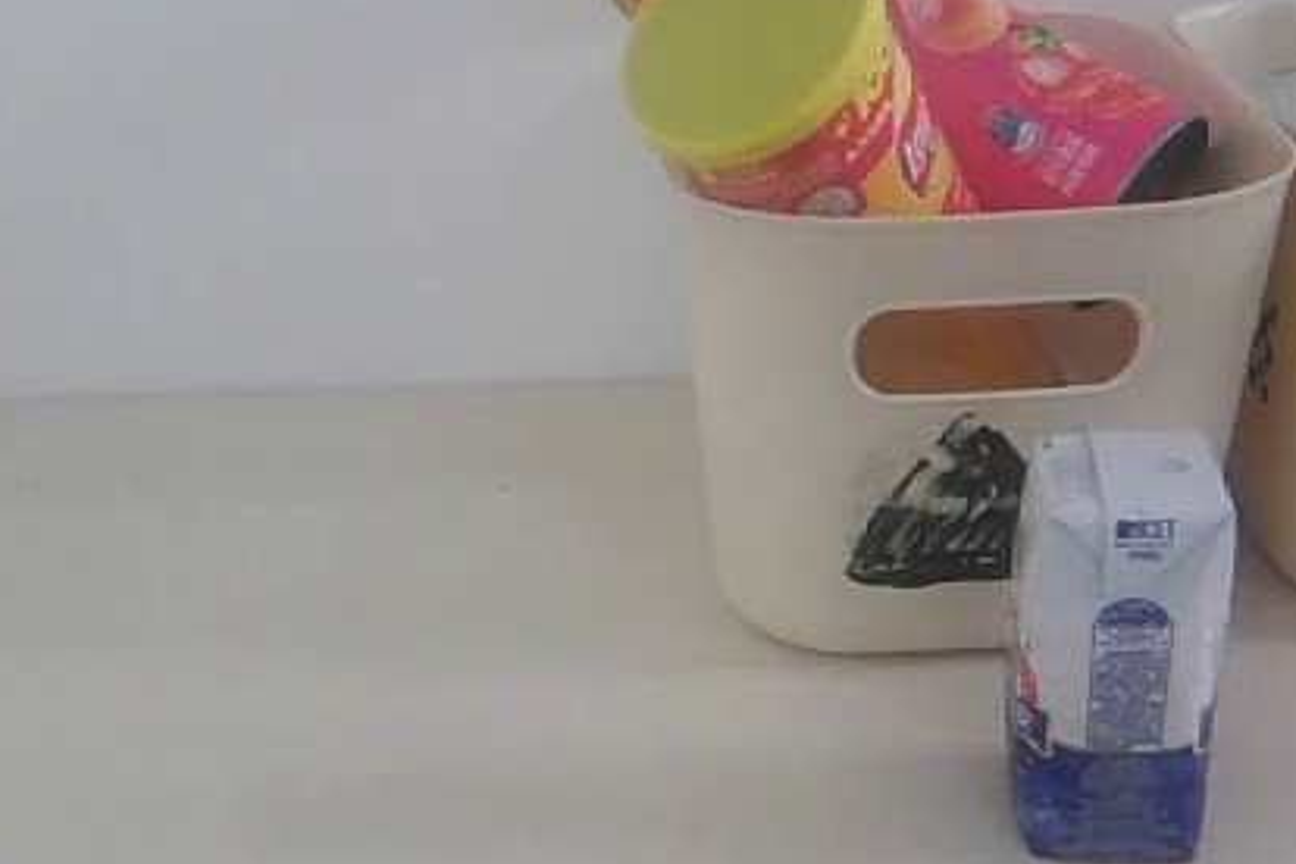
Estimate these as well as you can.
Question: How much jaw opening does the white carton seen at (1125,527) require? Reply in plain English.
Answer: Around 4.9 cm, I'd say.

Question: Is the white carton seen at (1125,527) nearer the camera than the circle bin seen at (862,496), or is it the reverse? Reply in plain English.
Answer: Pretty sure it's the white carton.

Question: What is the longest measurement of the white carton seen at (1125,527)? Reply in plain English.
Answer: It's about 10.9 cm long.

